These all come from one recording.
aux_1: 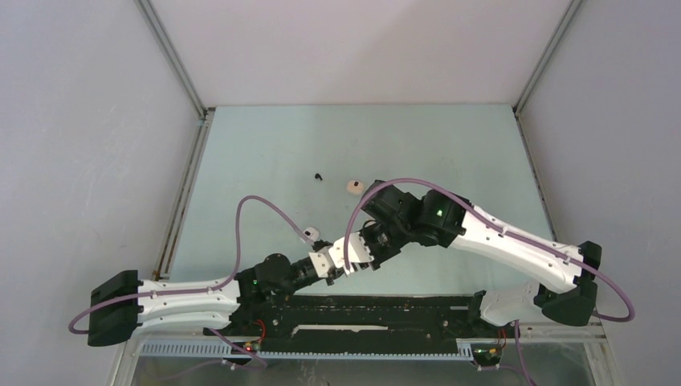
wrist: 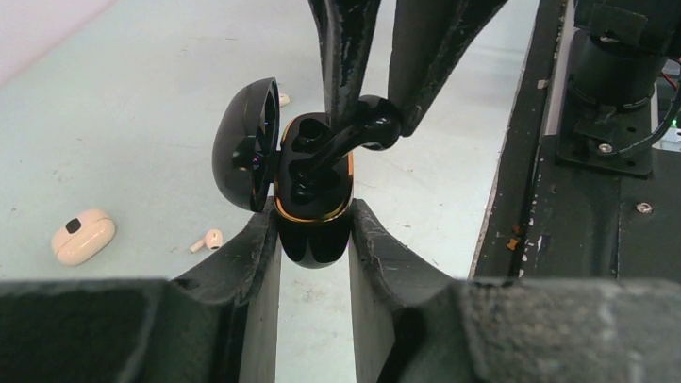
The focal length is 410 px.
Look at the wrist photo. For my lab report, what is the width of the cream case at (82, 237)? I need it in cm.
3.7 cm.
